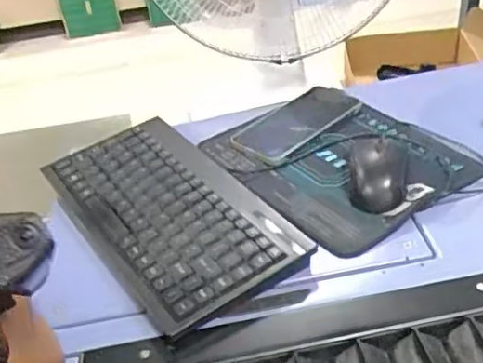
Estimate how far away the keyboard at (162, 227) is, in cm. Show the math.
Edge pixels: (115, 133), (247, 299)
Real size: about 20.5 cm
Size in pixels = sqrt((247 - 115)^2 + (299 - 133)^2) = 212 px
Focal length: about 610 px
Depth = focal length * real size / size in pixels = 610 * 20.5 / 212 = 59.0 cm
